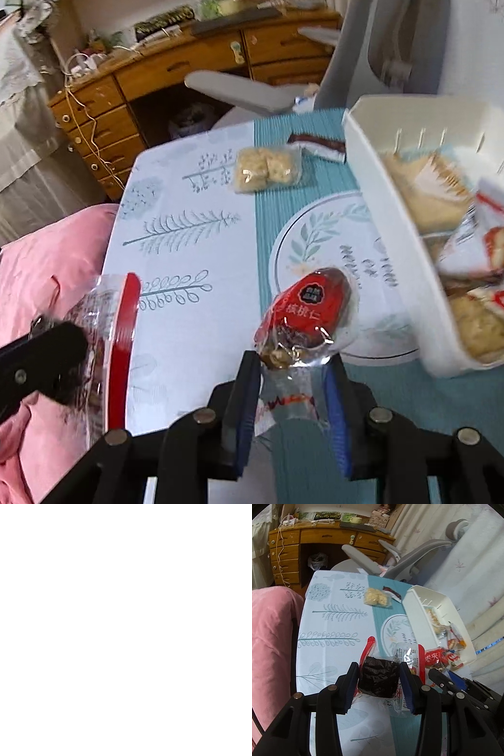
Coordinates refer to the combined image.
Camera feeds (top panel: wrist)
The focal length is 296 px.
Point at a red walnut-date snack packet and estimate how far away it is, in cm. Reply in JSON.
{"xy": [310, 310], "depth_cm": 11.6}
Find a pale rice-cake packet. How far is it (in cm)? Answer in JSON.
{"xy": [268, 169], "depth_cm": 34.1}
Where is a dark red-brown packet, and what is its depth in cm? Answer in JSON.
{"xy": [319, 145], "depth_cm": 36.6}
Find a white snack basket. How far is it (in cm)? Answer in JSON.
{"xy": [391, 200], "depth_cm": 22.6}
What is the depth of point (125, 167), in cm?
112.4
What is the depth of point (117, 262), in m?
0.330
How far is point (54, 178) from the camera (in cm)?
94.7
